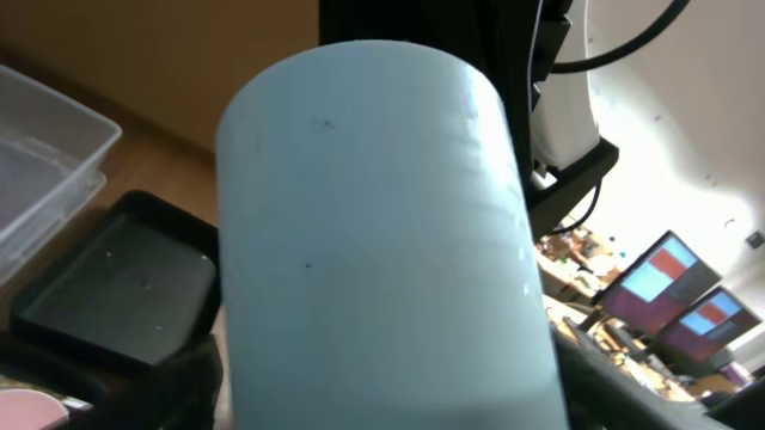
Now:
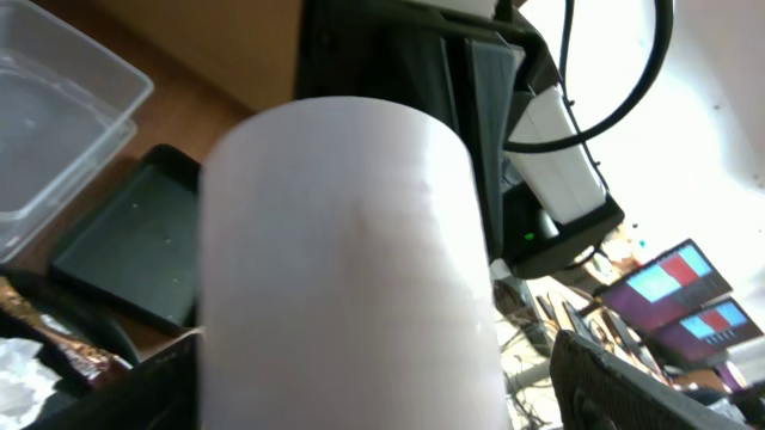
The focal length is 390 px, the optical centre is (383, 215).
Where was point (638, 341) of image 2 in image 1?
[645, 348]
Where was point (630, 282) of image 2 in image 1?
[624, 283]
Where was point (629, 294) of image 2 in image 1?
[626, 296]
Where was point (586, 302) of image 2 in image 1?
[585, 316]
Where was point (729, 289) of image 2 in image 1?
[719, 278]
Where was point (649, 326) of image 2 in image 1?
[652, 329]
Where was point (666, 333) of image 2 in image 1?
[669, 334]
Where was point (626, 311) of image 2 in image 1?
[627, 315]
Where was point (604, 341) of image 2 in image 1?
[612, 351]
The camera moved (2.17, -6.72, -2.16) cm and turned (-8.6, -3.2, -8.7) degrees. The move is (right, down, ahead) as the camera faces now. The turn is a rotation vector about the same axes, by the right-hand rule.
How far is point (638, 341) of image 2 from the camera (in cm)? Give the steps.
In image 1: (645, 348)
Lens distortion: small
Corrected for the turn = (645, 348) rotated by (8.6, 3.2, 8.7) degrees = (646, 328)
Disparity in y = 328 - 341 = -13 px
Pixels from centre = 328 - 215 = 113 px
Depth = (focal length * move down - pixels from centre * move ahead) / disparity = (390 * (-6.72) - 113 * (-2.16)) / (-13) = (-2620.8 - (-244.08)) / (-13) = -2376.72 / (-13) = 182.8 cm
